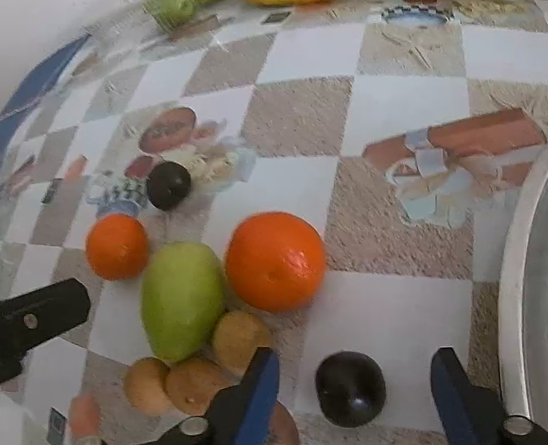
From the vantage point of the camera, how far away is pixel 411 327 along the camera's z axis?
13.0cm

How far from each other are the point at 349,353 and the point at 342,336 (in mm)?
21

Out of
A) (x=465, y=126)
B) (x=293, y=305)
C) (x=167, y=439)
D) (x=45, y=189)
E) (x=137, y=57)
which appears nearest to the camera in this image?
(x=167, y=439)

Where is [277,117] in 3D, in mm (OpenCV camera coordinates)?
(0, -62, 211)

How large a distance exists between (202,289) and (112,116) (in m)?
0.23

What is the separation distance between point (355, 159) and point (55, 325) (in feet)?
0.50

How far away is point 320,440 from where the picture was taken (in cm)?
12.2

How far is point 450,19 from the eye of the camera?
207 millimetres

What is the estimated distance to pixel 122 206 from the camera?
0.23 metres

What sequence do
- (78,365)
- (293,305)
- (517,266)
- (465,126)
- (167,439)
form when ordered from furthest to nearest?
(78,365)
(465,126)
(293,305)
(517,266)
(167,439)

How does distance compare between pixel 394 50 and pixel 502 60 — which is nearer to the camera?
pixel 502 60

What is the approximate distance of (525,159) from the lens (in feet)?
0.47

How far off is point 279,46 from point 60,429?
0.958 ft

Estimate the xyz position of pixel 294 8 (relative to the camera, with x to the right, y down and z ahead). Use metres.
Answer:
(0.008, -0.182, 0.275)

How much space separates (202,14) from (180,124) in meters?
0.18

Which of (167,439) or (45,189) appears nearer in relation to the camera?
(167,439)

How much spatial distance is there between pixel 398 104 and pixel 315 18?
4.90 inches

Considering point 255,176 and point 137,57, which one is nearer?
point 255,176

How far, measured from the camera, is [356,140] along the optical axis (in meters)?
0.18

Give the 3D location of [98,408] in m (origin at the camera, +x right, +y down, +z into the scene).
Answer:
(-0.103, 0.096, 0.167)

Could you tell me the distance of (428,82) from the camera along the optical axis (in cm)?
18.4

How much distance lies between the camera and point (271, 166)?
0.20 m

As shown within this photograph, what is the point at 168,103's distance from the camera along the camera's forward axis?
26.6 centimetres
